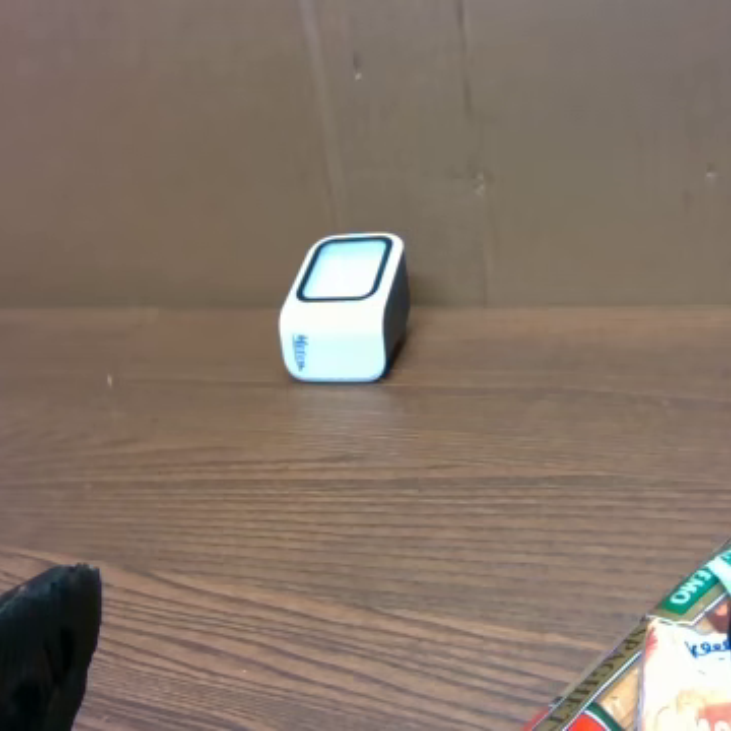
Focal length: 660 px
**Before grasping the long packet at (658, 687), what lateral and vertical alignment move is needed? No need to be exact.**
8 cm right, 10 cm down

**Measured only along the gripper's pointing direction, how far away from the fingertips is the long packet at (658, 687)? No need to be exact.**
around 7 cm

